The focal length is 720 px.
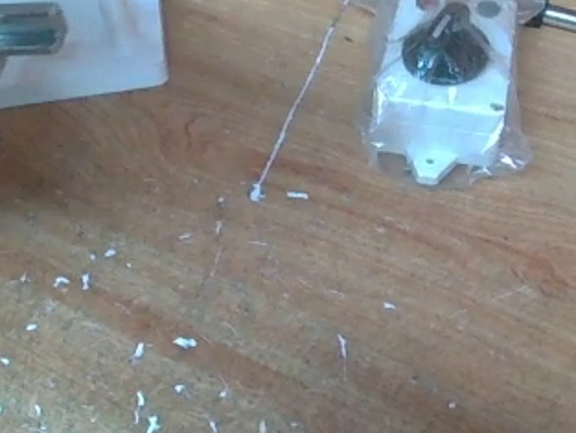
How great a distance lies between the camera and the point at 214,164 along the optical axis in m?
0.34

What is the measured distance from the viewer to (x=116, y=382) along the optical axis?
11.00 inches

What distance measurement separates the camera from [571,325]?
0.28 metres

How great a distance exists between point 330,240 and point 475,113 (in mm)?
83

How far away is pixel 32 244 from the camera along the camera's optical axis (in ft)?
1.04

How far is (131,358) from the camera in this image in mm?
285

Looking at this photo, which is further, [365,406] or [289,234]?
[289,234]

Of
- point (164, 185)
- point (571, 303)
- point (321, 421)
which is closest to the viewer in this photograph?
point (321, 421)

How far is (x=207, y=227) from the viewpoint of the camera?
320mm

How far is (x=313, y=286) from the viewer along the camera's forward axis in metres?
0.30

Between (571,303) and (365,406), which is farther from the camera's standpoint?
(571,303)

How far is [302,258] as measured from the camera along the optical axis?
0.31 metres

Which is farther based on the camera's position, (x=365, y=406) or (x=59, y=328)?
(x=59, y=328)

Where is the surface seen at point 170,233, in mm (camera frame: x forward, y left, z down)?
(319, 52, 7)

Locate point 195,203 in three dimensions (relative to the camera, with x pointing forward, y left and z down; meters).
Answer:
(0.328, 0.042, -0.006)

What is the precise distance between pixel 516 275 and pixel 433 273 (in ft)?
0.11

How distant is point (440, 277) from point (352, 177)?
64mm

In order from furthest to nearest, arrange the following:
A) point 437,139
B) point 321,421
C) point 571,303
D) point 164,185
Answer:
point 164,185, point 437,139, point 571,303, point 321,421

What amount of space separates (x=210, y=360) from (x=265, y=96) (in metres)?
0.14

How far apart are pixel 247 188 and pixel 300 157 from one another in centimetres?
3.1

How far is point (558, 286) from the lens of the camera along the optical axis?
0.970 ft

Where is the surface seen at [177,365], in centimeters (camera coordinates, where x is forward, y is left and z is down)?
(28.2, 4.3, 5.8)

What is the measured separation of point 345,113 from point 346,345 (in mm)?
126
